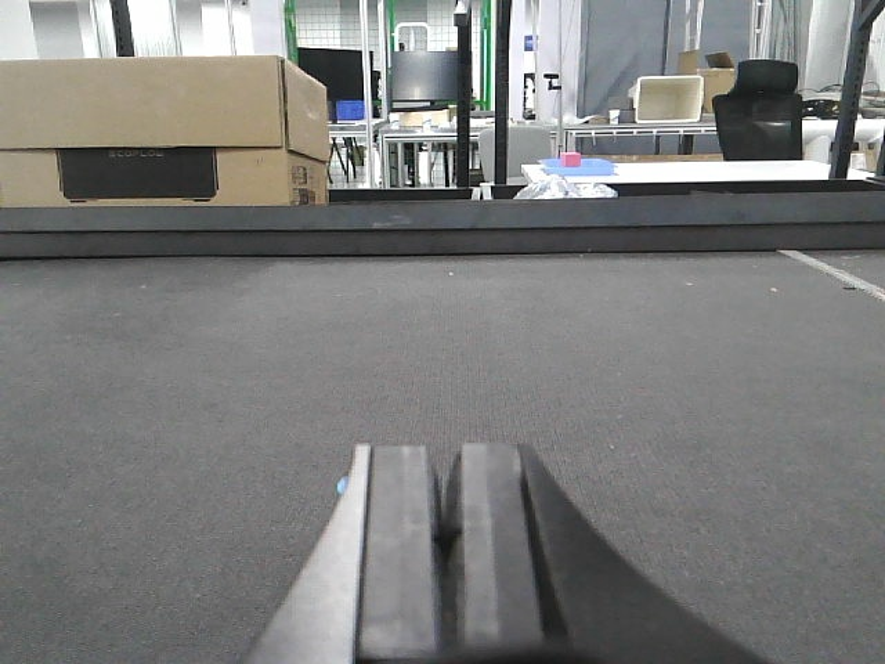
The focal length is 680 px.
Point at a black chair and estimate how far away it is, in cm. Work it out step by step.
Location: (761, 94)
Opposite edges: (714, 110), (802, 110)
Size in pixels = 802 - 714 = 88 px
True size: about 37.0 cm
Depth = focal length * true size / size in pixels = 680 * 37.0 / 88 = 285.9 cm
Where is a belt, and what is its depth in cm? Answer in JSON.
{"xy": [622, 360], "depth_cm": 61.3}
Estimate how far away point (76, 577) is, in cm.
34.8
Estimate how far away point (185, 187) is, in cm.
105.2
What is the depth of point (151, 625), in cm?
31.4
